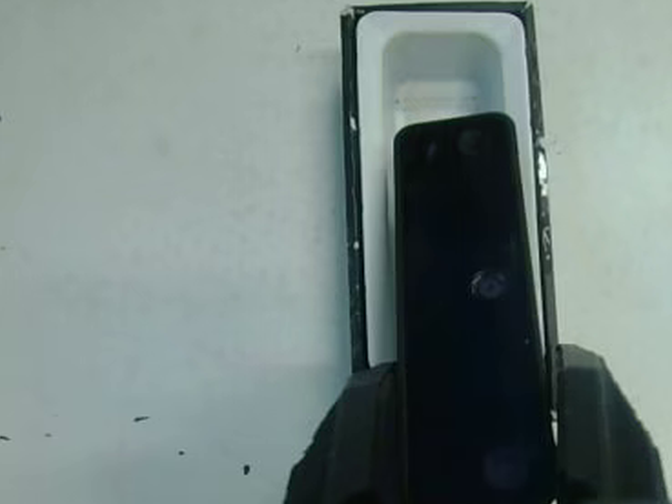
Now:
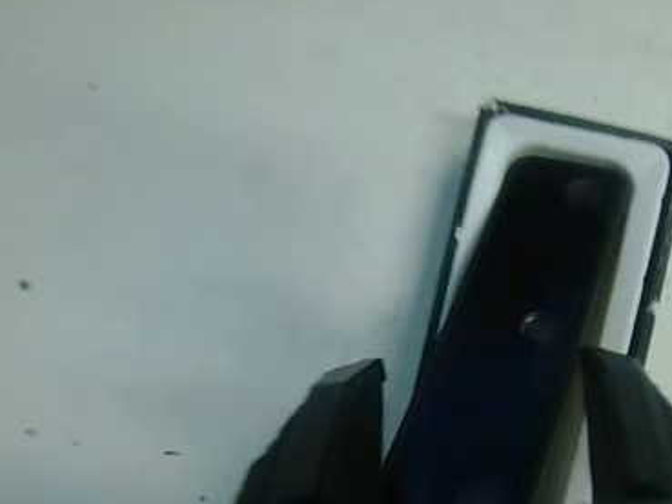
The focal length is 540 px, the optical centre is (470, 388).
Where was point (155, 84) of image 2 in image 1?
[52, 95]
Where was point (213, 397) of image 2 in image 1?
[170, 357]
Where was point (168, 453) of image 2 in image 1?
[137, 420]
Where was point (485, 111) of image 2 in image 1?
[346, 17]
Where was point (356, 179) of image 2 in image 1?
[254, 127]
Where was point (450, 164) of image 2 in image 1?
[337, 93]
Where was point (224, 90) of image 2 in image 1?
[116, 83]
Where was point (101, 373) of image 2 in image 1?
[56, 365]
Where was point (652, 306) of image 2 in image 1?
[549, 146]
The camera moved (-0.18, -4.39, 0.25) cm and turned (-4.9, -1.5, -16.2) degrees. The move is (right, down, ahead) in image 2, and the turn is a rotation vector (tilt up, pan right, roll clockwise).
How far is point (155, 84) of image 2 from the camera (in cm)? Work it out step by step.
Match in image 1: (52, 95)
Lens distortion: small
Without the rotation = (52, 95) rotated by (4.9, 1.5, 16.2) degrees = (158, -72)
Disparity in y = -72 - 84 = -156 px
Pixels from centre = -72 - 388 = -460 px
Depth = (focal length · move down - pixels from centre · move ahead) / disparity = (540 · (-4.39) - (-460) · 0.25) / (-156) = (-2370.6 - (-115)) / (-156) = -2255.6 / (-156) = 14.5 cm
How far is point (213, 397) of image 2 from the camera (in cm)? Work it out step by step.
Match in image 1: (170, 357)
Lens distortion: small
Without the rotation = (170, 357) rotated by (4.9, 1.5, 16.2) degrees = (211, 231)
Disparity in y = 231 - 397 = -166 px
Pixels from centre = 231 - 388 = -157 px
Depth = (focal length · move down - pixels from centre · move ahead) / disparity = (540 · (-4.39) - (-157) · 0.25) / (-166) = (-2370.6 - (-39.25)) / (-166) = -2331.35 / (-166) = 14.0 cm
